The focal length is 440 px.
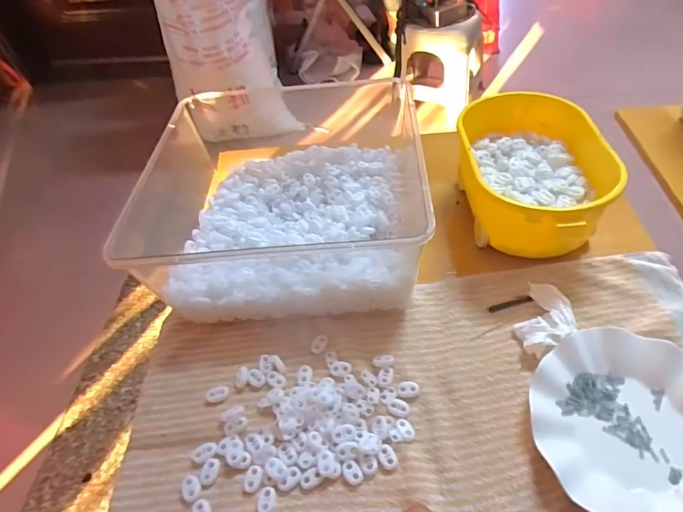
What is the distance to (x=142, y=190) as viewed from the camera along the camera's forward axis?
1.555 ft

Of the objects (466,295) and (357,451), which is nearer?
(357,451)

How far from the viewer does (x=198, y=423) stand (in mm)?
448

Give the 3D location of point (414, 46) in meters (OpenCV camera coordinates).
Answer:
(0.254, -0.720, 1.505)

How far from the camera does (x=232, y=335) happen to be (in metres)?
0.497

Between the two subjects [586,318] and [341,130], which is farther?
[341,130]

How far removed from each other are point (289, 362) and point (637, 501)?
332mm

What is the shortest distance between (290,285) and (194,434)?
16.9 cm

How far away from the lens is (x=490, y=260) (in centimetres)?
56.8

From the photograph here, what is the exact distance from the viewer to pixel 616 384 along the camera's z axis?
414 millimetres

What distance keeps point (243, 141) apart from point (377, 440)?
136.1 centimetres

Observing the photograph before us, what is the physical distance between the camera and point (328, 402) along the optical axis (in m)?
0.428

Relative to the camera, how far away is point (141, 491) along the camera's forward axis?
41.3cm

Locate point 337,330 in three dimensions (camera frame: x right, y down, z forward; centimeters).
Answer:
(-0.4, 8.1, 48.3)

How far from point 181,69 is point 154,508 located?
1.449 metres

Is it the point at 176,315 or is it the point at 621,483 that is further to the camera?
the point at 176,315

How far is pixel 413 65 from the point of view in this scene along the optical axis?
181.8 centimetres

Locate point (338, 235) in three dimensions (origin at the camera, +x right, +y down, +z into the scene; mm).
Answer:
(-2, -23, 507)

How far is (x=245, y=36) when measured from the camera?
1436 millimetres

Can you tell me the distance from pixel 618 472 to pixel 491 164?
38.7 centimetres

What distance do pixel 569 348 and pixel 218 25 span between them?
133.0 centimetres

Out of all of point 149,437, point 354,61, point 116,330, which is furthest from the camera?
point 354,61

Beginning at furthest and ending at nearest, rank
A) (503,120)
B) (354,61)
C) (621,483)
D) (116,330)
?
1. (354,61)
2. (116,330)
3. (503,120)
4. (621,483)
